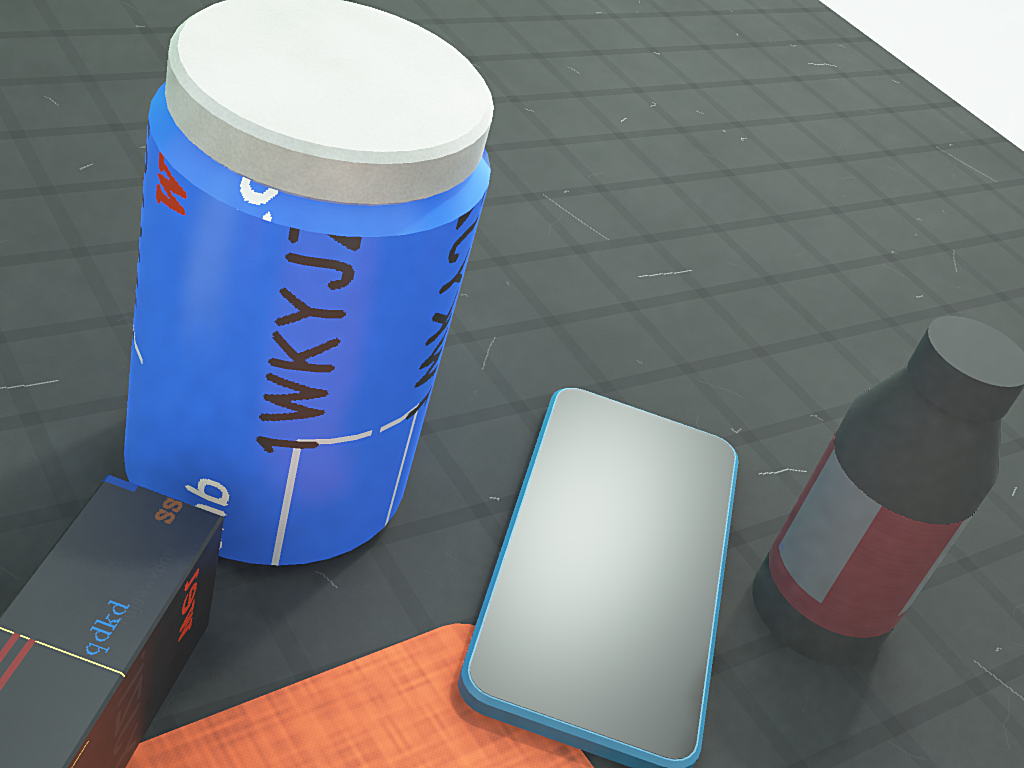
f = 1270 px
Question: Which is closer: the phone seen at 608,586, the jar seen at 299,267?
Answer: The jar.

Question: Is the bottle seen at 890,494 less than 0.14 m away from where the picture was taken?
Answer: No.

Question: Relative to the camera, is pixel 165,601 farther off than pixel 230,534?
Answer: No.

